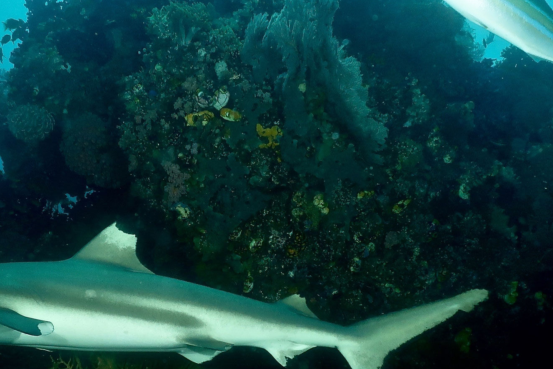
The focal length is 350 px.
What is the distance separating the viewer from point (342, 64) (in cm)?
490

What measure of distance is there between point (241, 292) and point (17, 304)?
8.83 ft

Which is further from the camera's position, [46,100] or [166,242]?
[46,100]

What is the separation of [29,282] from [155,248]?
2309 millimetres

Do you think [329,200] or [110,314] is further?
[329,200]

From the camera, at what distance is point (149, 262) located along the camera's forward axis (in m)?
5.29

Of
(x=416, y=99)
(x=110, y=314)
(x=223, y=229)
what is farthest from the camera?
(x=416, y=99)

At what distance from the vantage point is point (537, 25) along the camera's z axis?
10.7ft

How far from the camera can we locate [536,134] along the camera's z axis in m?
7.22

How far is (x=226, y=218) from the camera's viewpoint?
4717mm

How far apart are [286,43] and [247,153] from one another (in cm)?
173

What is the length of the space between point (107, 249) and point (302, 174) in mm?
2686

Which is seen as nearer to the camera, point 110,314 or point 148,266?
point 110,314

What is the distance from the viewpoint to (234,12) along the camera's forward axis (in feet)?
24.9

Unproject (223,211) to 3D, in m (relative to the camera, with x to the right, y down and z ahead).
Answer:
(-0.75, 0.36, 4.78)

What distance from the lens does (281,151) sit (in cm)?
493

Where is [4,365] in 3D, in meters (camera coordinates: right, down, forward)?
(-4.11, 2.71, 4.96)

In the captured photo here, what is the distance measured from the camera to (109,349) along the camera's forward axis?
9.77ft

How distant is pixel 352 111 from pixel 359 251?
192 centimetres

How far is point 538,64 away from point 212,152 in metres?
7.70

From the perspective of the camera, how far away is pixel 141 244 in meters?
5.42

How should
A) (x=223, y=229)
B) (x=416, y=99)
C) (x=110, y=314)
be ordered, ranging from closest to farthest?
(x=110, y=314) → (x=223, y=229) → (x=416, y=99)

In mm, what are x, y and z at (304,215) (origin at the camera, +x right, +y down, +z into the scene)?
(350, 403, 4815)
